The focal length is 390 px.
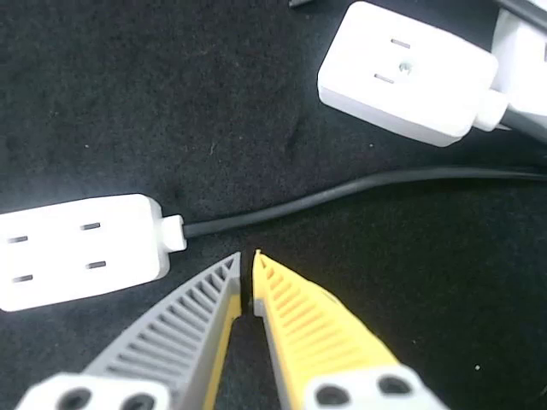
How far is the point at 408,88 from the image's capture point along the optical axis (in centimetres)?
11.7

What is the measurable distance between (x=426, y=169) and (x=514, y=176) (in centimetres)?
3.0

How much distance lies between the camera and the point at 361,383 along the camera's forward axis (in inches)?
2.78

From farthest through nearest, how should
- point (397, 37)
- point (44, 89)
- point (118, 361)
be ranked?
point (44, 89) → point (397, 37) → point (118, 361)

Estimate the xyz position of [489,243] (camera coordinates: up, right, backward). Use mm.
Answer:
(-15, 77, -134)

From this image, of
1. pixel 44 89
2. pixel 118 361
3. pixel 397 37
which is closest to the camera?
pixel 118 361

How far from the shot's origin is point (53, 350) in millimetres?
130

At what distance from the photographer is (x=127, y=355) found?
0.082 meters

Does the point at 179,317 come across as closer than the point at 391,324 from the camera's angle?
Yes

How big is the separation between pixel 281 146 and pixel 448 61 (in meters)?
0.057

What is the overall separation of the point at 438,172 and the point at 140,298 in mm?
110

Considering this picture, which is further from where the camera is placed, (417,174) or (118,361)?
(417,174)

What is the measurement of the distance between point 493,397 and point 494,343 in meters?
0.018

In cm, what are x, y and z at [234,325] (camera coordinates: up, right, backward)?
(-4.2, -1.0, -13.0)

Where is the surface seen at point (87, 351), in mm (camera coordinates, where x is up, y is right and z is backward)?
(-51, -59, -130)

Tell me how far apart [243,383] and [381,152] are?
0.300 ft

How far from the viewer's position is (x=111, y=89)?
0.137m

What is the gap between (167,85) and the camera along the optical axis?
0.449ft

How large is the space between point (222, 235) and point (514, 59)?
0.357 feet

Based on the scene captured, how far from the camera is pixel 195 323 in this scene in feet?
0.304

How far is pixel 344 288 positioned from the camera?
13.2 cm

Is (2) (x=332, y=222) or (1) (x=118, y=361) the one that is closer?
(1) (x=118, y=361)

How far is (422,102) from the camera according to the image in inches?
4.60
